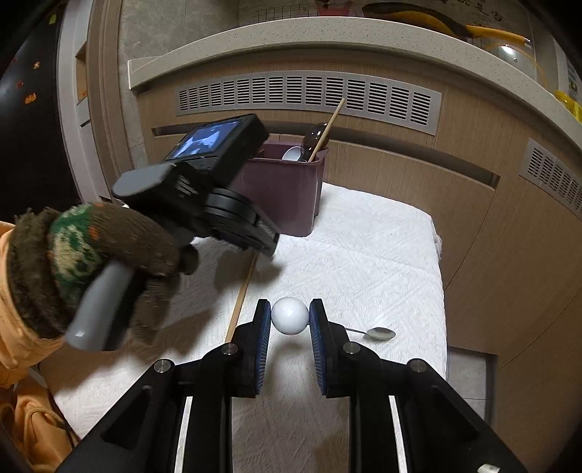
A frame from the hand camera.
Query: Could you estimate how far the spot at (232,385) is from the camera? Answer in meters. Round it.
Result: 0.06 meters.
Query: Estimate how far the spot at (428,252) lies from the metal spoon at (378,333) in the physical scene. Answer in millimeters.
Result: 160 millimeters.
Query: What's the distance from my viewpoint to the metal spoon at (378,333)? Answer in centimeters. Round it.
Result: 19 centimeters.
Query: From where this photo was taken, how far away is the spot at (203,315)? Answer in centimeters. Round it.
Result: 20 centimeters.
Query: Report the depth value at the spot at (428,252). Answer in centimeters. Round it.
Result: 28 centimeters.
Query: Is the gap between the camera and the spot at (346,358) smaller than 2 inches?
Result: Nope.
